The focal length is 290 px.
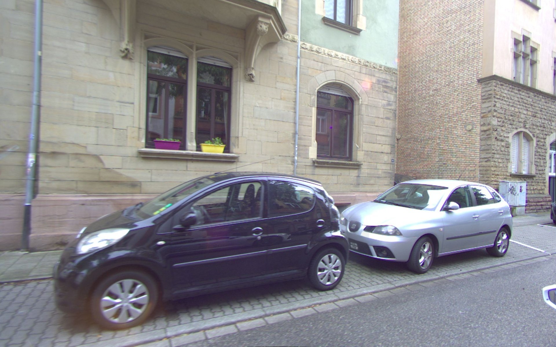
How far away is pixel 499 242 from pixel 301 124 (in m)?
4.89

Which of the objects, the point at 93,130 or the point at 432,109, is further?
the point at 432,109

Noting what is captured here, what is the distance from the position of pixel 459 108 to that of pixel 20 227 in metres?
14.8

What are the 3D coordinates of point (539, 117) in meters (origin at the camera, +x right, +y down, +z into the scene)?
(12.19, -2.64, 13.43)

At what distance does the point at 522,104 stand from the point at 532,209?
15.0 ft

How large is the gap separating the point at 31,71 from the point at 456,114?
14.3m

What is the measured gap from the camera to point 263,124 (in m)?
6.55

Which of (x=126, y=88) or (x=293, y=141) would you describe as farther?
(x=293, y=141)

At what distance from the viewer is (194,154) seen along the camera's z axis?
19.1ft

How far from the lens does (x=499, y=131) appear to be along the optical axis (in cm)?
1181

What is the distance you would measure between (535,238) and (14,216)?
1114 cm

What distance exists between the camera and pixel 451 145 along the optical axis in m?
12.8

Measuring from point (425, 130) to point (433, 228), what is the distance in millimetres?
10734

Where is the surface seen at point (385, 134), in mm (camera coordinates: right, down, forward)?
(3225, -1205, 8713)

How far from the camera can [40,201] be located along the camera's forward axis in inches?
183

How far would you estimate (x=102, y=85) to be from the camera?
510 cm

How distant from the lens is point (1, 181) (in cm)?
463

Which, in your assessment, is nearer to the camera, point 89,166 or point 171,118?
point 89,166

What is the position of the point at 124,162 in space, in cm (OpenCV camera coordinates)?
(-286, -24, 527)

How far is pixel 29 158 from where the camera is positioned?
471 cm

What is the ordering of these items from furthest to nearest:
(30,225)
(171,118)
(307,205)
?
(171,118), (30,225), (307,205)

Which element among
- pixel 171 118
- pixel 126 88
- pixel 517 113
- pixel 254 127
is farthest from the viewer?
pixel 517 113

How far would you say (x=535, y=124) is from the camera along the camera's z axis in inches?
522
